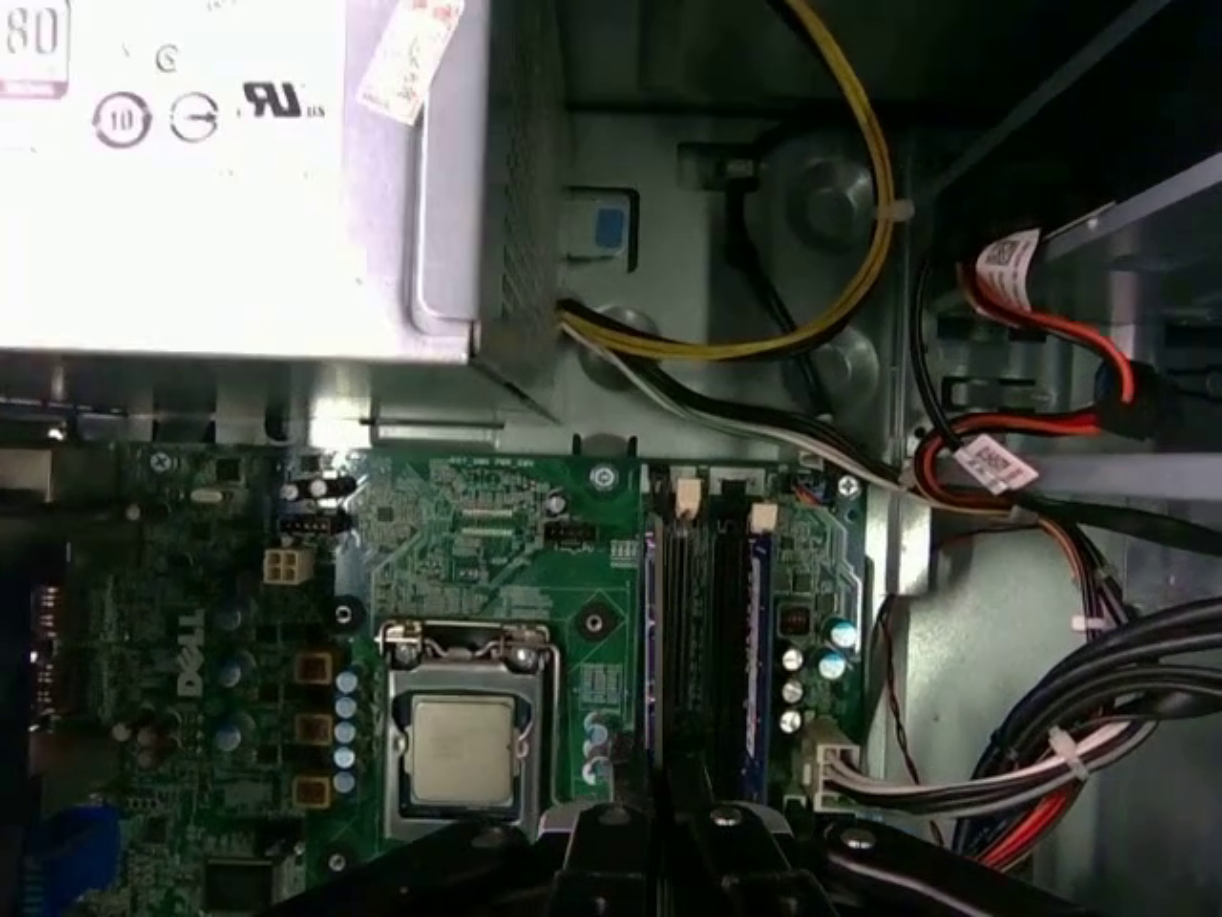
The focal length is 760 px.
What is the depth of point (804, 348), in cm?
20.0
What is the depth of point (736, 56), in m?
0.197
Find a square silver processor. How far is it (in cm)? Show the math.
Position in the image: (461, 763)
Edge pixels: (458, 804), (461, 697)
Span in pixels = √((461 − 458)² + (804 − 697)²) = 107 px
True span ≈ 3.2 cm
Distance = focal length × true span / span in pixels = 760 × 3.2 / 107 = 22.7 cm
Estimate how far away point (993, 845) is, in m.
0.177
